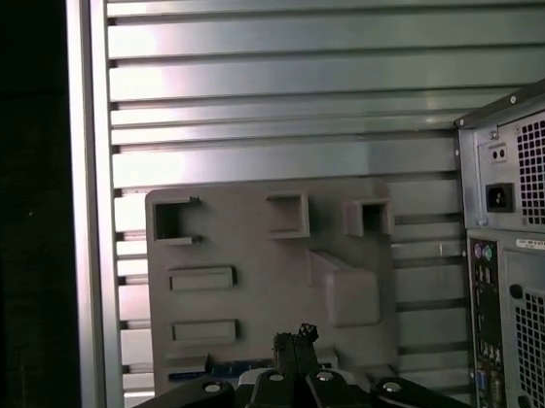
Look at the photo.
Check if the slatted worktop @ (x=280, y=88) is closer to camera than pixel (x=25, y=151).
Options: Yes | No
Yes
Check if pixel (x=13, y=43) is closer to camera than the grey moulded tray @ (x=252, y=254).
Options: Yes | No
No
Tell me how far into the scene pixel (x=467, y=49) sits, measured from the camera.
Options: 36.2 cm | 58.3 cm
36.2 cm
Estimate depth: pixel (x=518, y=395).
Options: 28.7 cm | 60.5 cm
28.7 cm
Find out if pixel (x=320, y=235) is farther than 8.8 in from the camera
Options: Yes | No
Yes
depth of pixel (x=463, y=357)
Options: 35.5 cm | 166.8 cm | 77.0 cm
35.5 cm
